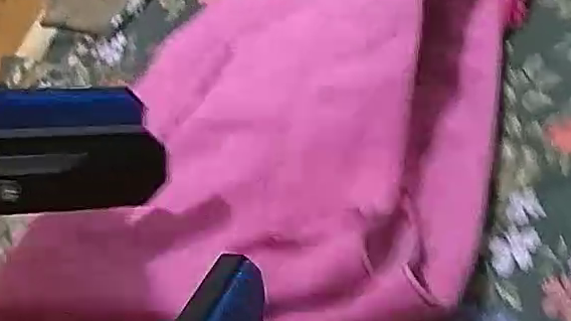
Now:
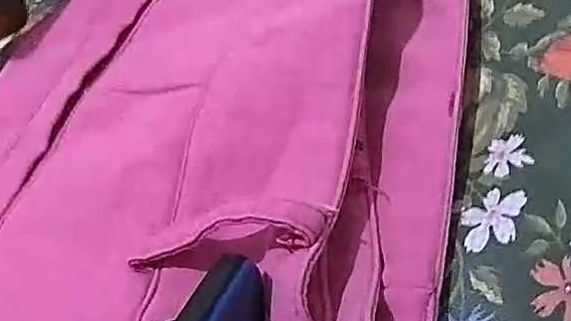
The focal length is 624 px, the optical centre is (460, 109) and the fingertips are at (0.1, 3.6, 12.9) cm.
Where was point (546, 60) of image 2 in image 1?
[553, 137]
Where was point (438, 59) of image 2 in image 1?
[473, 131]
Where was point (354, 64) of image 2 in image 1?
[400, 125]
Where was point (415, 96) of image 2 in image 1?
[454, 157]
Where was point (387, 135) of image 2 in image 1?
[428, 182]
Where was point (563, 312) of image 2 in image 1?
[563, 313]
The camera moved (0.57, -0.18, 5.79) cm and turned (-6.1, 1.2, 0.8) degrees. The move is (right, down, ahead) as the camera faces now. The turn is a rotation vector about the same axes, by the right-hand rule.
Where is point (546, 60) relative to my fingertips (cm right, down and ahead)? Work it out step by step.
Match in image 1: (553, 137)
Lens distortion: small
With the camera's turn undone = (553, 137) rotated by (6.1, -1.2, -0.8) degrees = (540, 69)
Parallax in y = 69 - 60 = 9 px, too small to triangulate
Depth by eye ≈ 16.8 cm
Right of the camera = (x - centre x) * depth / focal length = (546 - 460) * 16.8 / 624 = 2.3 cm
Down from the camera = (y - centre y) * depth / focal length = (60 - 109) * 16.8 / 624 = -1.3 cm
Offset = (right, down, depth) - fingertips = (2.3, -1.3, 16.8) - (0.1, 3.6, 12.9) = (2.2, -4.9, 3.9) cm
Between the fingers? no
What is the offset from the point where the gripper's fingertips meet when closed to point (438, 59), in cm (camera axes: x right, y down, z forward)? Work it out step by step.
Match in image 1: (473, 131)
Lens distortion: small
With the camera's turn undone = (473, 131) rotated by (6.1, -1.2, -0.8) degrees = (460, 64)
Parallax in x = 460 - 438 = 22 px
Pixels from centre = 460 - 460 = 0 px
Depth = (focal length * move right - pixels from centre * move ahead) / parallax = (624 * 0.57 - 0 * 5.79) / 22 = (355.68 - 0) / 22 = 355.68 / 22 = 16.2 cm
Right of the camera = (x - centre x) * depth / focal length = (438 - 460) * 16.2 / 624 = -0.6 cm
Down from the camera = (y - centre y) * depth / focal length = (59 - 109) * 16.2 / 624 = -1.3 cm
Offset = (right, down, depth) - fingertips = (-0.6, -1.3, 16.2) - (0.1, 3.6, 12.9) = (-0.7, -4.9, 3.3) cm
Between the fingers? no
